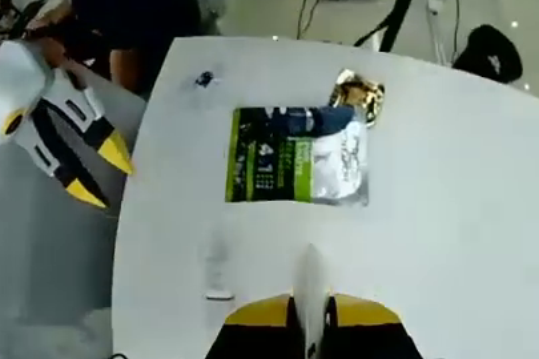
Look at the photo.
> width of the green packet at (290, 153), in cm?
10.8 cm
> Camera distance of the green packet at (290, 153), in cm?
31.0 cm
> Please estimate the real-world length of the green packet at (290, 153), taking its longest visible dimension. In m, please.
0.155 m
